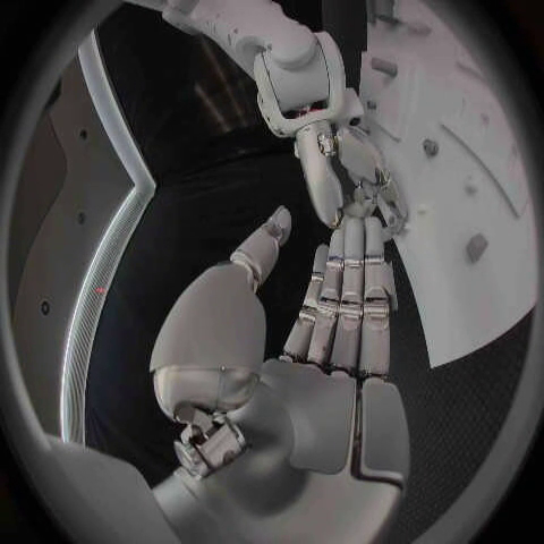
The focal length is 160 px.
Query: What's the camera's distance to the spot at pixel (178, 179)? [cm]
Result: around 143 centimetres
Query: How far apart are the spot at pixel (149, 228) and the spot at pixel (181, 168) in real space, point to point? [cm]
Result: around 62 centimetres
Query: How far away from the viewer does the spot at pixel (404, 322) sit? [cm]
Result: around 20 centimetres
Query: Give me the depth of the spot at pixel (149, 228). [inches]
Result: around 46 inches
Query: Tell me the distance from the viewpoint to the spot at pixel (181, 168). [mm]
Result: around 1340 millimetres
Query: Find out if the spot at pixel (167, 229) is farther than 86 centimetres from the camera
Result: yes
